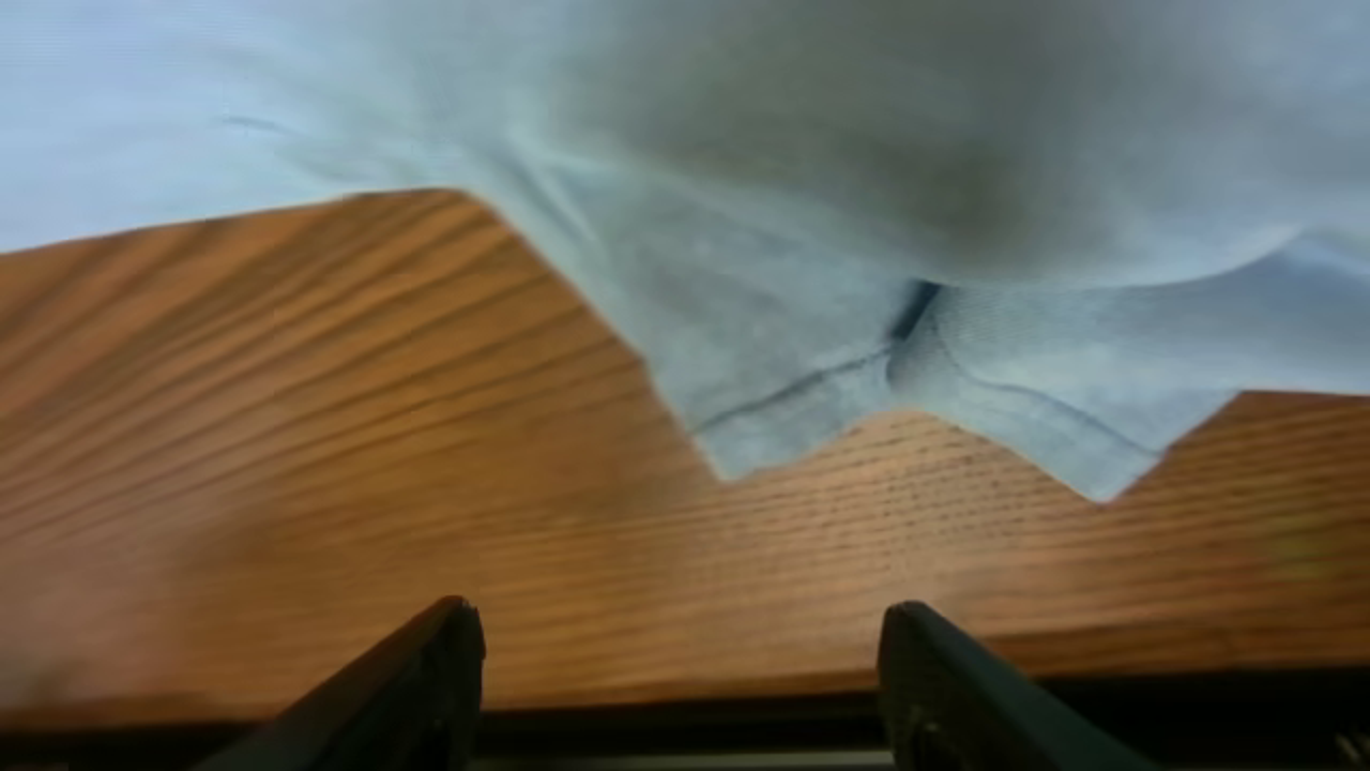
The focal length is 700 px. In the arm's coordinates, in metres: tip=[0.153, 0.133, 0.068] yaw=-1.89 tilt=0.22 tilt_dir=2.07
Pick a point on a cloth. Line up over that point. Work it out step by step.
Cloth: at (992, 213)
Going straight down, the gripper lands at: (730, 358)
Gap right in the picture: about 0.048 m
Gap up in the picture: about 0.037 m
Picture right, in the arm's axes = (cos(yaw), sin(yaw)) = (cos(-1.89), sin(-1.89)) = (-0.314, -0.949)
Picture up, in the arm's axes = (-sin(yaw), cos(yaw)) = (0.949, -0.314)
Move = gap right * picture right + gap up * picture up = 0.048 * (-0.314, -0.949) + 0.037 * (0.949, -0.314) = (0.020, -0.057) m
New position = tip + move = (0.153, 0.133) + (0.020, -0.057) = (0.173, 0.076) m
Length of the move = sqrt(0.020^2 + (-0.057)^2) = 0.060 m
Already lined up (within 0.02 m)? 0.060 >= 0.02, so no
